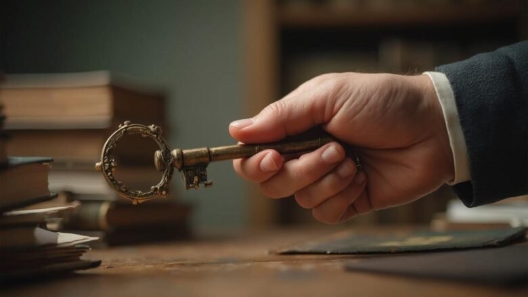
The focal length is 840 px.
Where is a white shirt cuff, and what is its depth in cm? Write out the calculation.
Pixel: (452, 126)
Edge pixels: (438, 72), (466, 180)
Apparent span = √((466 - 438)² + (180 - 72)²) = 112 px
Real span ≈ 7.5 cm
Depth = focal length × real span / apparent span = 840 × 7.5 / 112 = 56.2 cm
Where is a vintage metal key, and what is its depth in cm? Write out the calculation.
Pixel: (185, 160)
Edge pixels: (95, 168), (333, 139)
Apparent span = √((333 - 95)² + (168 - 139)²) = 240 px
Real span ≈ 15.0 cm
Depth = focal length × real span / apparent span = 840 × 15.0 / 240 = 52.5 cm
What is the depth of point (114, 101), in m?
0.691
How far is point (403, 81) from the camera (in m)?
0.576
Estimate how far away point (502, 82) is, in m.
0.552
